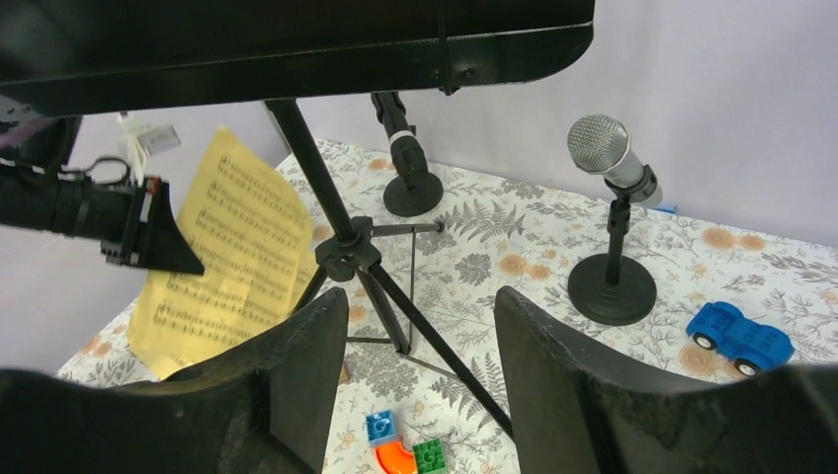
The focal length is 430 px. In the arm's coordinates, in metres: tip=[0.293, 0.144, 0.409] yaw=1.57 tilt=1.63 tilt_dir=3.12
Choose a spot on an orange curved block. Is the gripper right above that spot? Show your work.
Orange curved block: pixel (388, 451)
Where the gripper would land: below the picture
Error right in the picture ≈ -0.127 m
Error up in the picture ≈ 0.072 m
Picture right, in the arm's axes = (cos(yaw), sin(yaw)) = (cos(1.57), sin(1.57)) = (0.001, 1.000)
Picture up, in the arm's axes = (-sin(yaw), cos(yaw)) = (-1.000, 0.001)
Move = error right × picture right + error up × picture up = -0.127 × (0.001, 1.000) + 0.072 × (-1.000, 0.001) = (-0.072, -0.127) m
Target = tip + move = (0.293, 0.144) + (-0.072, -0.127) = (0.221, 0.017) m
Distance to move = √((-0.072)² + (-0.127)²) = 0.146 m
Lined up (within 0.02 m)? 0.146 ≥ 0.02, so no
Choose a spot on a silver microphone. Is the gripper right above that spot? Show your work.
Silver microphone: pixel (603, 157)
Where the gripper would land: below the picture
Error right in the picture ≈ 0.128 m
Error up in the picture ≈ 0.202 m
Picture right, in the arm's axes = (cos(yaw), sin(yaw)) = (cos(1.57), sin(1.57)) = (0.001, 1.000)
Picture up, in the arm's axes = (-sin(yaw), cos(yaw)) = (-1.000, 0.001)
Move = error right × picture right + error up × picture up = 0.128 × (0.001, 1.000) + 0.202 × (-1.000, 0.001) = (-0.202, 0.128) m
Target = tip + move = (0.293, 0.144) + (-0.202, 0.128) = (0.091, 0.272) m
Distance to move = √((-0.202)² + 0.128²) = 0.239 m
Lined up (within 0.02 m)? 0.239 ≥ 0.02, so no
